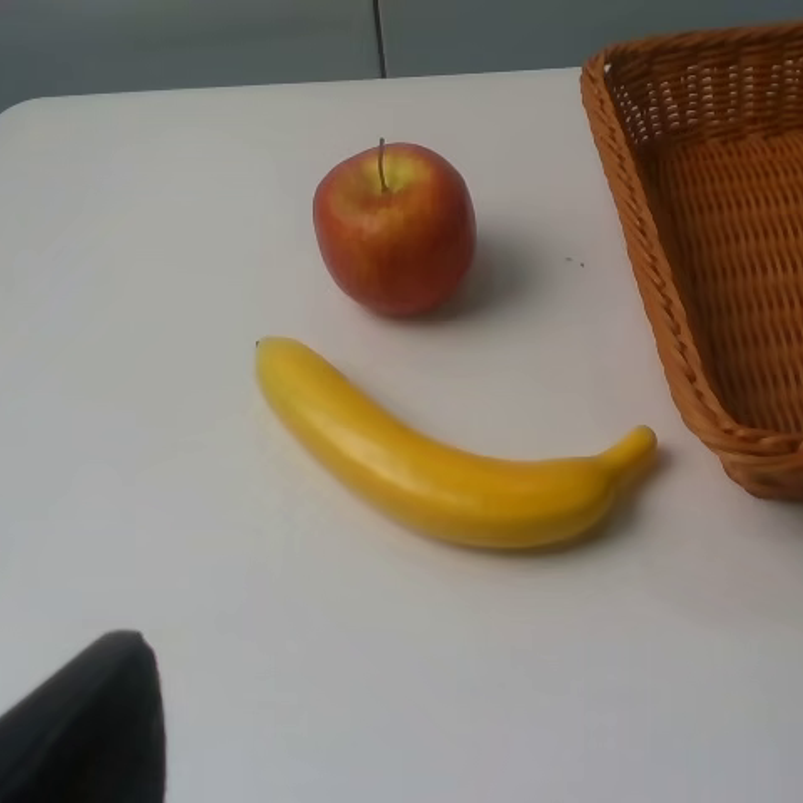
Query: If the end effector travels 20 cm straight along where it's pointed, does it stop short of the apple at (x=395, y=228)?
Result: Yes
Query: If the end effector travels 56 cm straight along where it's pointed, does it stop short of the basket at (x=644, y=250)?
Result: No
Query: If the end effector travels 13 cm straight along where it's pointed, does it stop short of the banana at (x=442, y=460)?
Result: Yes
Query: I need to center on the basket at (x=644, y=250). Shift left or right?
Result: Easy: right.
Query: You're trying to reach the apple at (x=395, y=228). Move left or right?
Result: I'd say left.
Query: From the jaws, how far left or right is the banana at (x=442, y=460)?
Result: Roughly 0.012 m to the left for the banana at (x=442, y=460).
